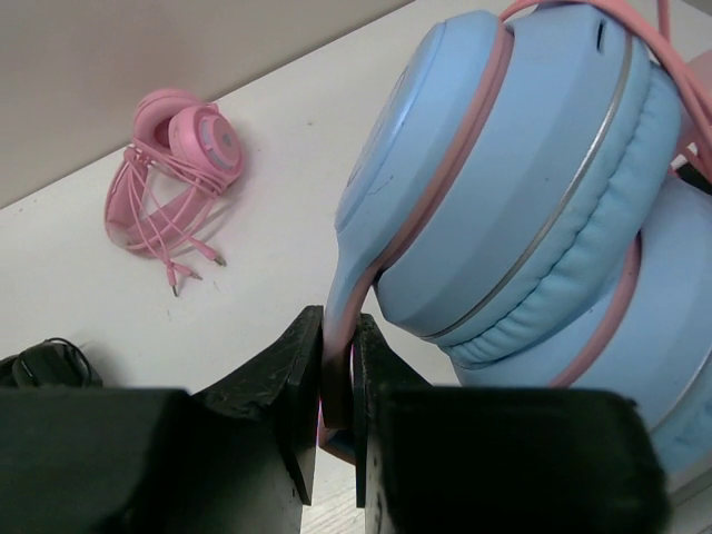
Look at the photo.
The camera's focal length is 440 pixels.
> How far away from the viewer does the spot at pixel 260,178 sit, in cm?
58.4 centimeters
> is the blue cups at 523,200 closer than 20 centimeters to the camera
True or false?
true
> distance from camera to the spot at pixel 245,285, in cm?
51.1 centimeters
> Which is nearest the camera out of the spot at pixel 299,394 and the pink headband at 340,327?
the spot at pixel 299,394
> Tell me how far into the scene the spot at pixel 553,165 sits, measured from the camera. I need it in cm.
8.1 centimeters
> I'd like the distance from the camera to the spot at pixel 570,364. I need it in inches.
3.8 inches
